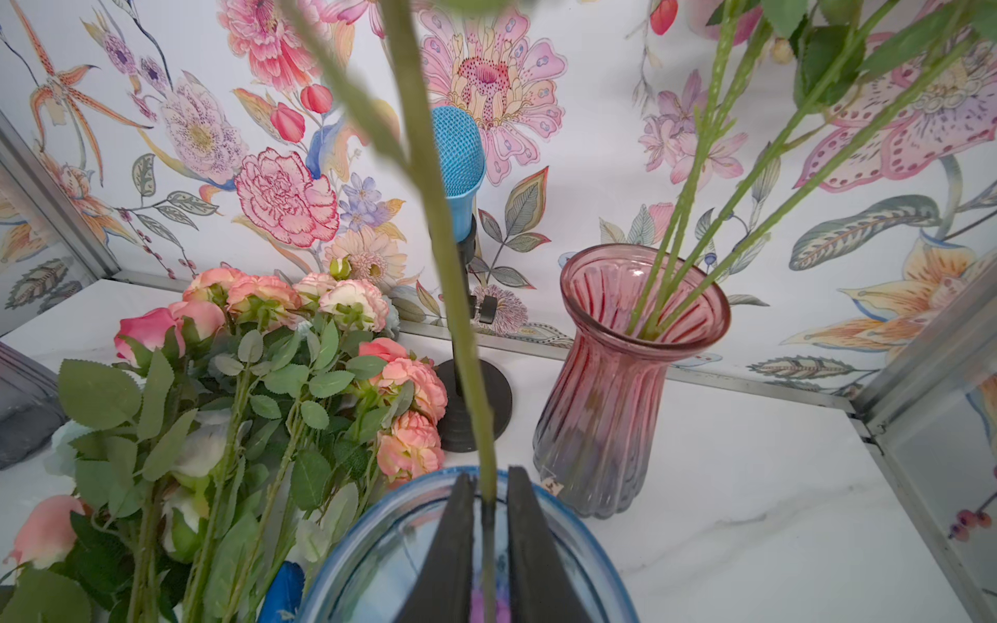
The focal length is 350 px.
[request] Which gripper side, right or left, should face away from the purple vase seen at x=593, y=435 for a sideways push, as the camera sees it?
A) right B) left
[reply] B
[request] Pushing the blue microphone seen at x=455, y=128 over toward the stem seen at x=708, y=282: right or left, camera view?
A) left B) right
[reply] B
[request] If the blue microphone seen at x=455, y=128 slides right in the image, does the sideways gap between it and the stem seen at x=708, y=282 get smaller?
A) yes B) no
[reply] A
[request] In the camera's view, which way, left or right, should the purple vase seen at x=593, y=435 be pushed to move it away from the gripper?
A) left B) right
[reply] B
